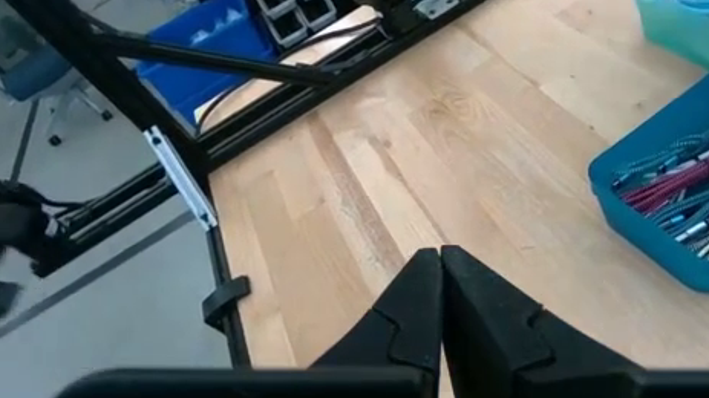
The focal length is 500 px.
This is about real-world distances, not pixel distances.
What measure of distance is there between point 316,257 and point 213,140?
11.94 inches

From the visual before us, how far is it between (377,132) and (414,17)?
0.658 ft

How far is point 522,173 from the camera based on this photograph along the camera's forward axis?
50.5 cm

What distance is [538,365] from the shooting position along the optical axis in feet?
0.189

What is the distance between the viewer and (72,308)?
6.943 feet

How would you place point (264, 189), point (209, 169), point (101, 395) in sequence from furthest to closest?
point (209, 169) → point (264, 189) → point (101, 395)

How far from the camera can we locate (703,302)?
1.191 ft

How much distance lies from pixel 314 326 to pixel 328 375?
1.584 ft

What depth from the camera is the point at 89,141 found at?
9.601 feet

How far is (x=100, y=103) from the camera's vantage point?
3.187 meters

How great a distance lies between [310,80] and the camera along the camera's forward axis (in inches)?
28.04

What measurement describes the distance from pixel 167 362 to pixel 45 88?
210.1cm

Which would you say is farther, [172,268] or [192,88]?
[192,88]

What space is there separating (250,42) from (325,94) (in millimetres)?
1748

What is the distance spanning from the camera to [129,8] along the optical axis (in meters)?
3.583

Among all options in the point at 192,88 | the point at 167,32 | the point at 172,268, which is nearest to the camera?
the point at 172,268

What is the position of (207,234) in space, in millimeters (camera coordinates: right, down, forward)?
(-189, 46, 660)

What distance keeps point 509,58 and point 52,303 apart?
2240 mm

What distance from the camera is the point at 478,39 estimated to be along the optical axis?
668 mm

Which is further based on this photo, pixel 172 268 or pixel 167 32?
pixel 167 32

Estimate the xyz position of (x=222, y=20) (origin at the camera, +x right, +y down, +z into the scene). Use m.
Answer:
(-0.643, -0.878, 2.448)

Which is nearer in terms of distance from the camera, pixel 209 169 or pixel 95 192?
pixel 209 169

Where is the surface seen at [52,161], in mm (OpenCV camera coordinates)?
(-1739, -221, 2966)
